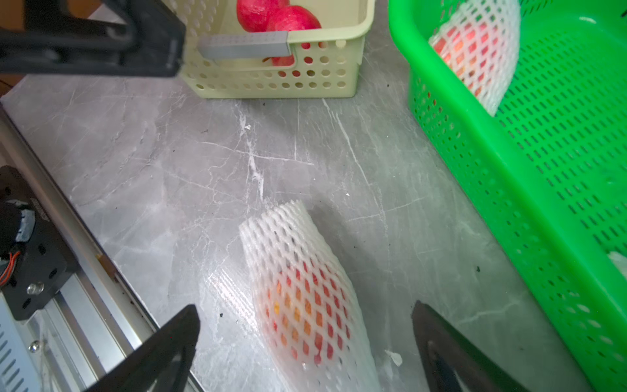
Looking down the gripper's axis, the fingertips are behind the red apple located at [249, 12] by twenty-three centimetres.
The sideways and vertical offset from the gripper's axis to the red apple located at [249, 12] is six centimetres left and fourteen centimetres up.
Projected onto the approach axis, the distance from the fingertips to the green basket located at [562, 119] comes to fourteen centimetres.
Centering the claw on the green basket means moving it twenty-three centimetres right and five centimetres up.
